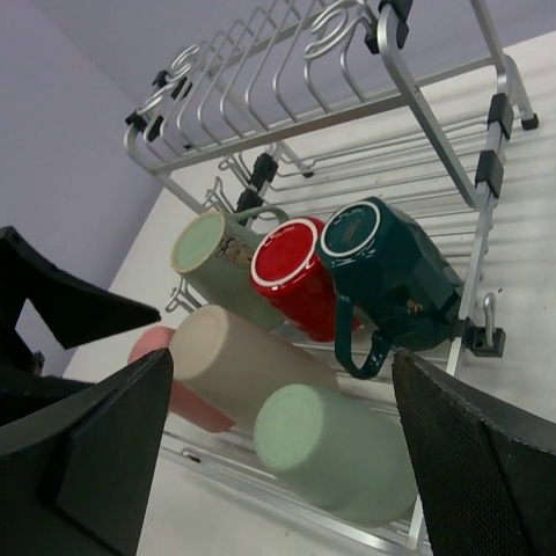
Does the teal cup at pixel (389,271) appear somewhere other than left of the photo's centre?
Yes
Making a two-panel strip of the pink cup at pixel (187,404) and the teal cup at pixel (389,271) arranged as they are in the photo, which panel goes on the right, the pink cup at pixel (187,404) or the teal cup at pixel (389,271)?
The teal cup
In a left-right flipped copy of this image, is the pink cup at pixel (187,404) to the right or left of the gripper?
Right
If the mint green cup at pixel (341,454) and the pink cup at pixel (187,404) swapped places, would the mint green cup at pixel (341,454) end up closer to the camera than it is now?
No
